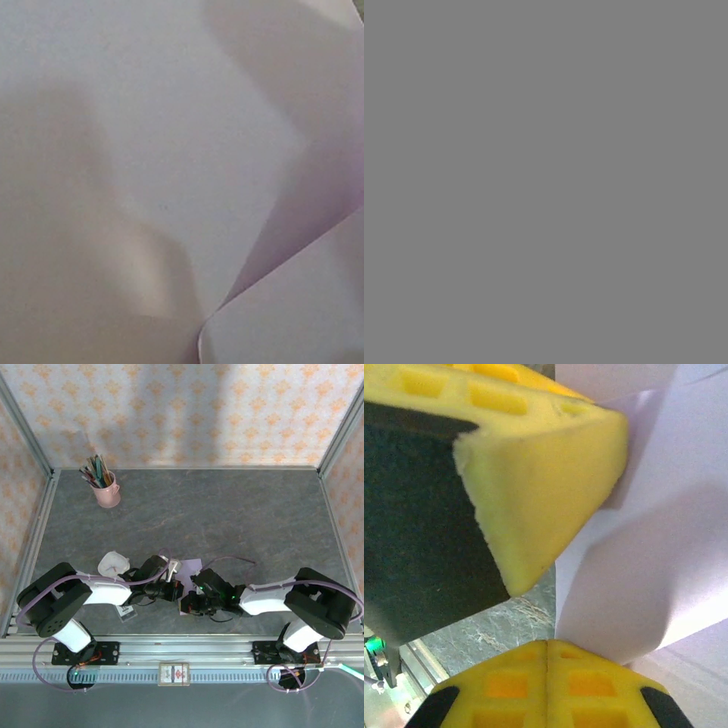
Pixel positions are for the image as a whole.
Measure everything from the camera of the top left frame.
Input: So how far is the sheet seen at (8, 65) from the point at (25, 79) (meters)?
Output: 0.003m.
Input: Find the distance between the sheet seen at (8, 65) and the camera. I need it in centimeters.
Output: 8.4cm.
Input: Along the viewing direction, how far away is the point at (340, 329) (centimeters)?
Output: 11.1cm.
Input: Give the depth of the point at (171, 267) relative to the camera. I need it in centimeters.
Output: 9.4cm.
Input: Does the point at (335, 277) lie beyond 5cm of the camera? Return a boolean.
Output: True
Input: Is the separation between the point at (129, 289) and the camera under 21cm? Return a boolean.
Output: True
